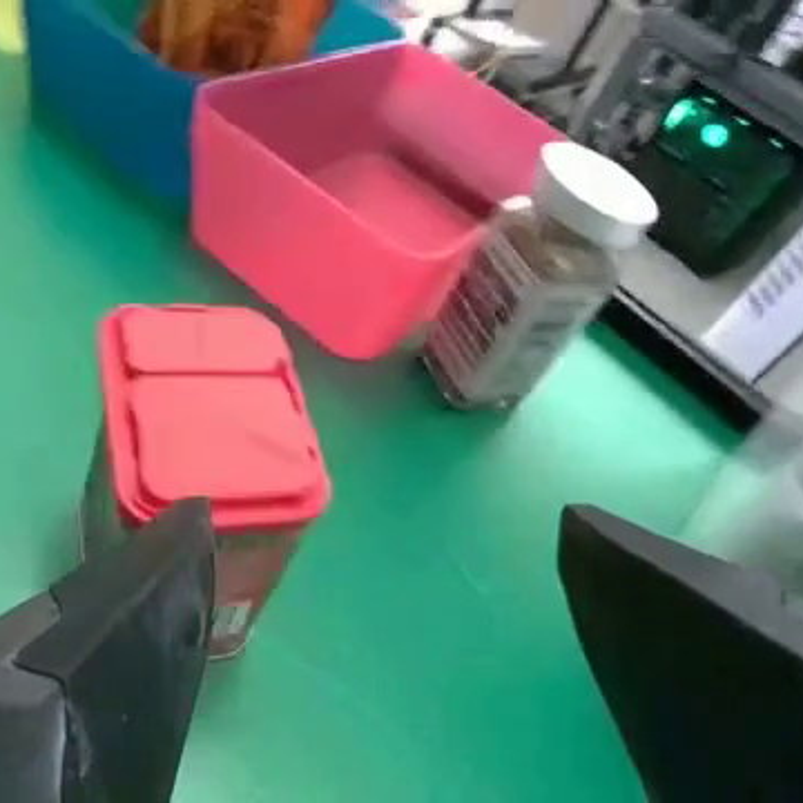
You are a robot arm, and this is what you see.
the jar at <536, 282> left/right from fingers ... 0.066 m right
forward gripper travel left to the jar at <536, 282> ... 0.174 m
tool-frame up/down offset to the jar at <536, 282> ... 0.003 m up
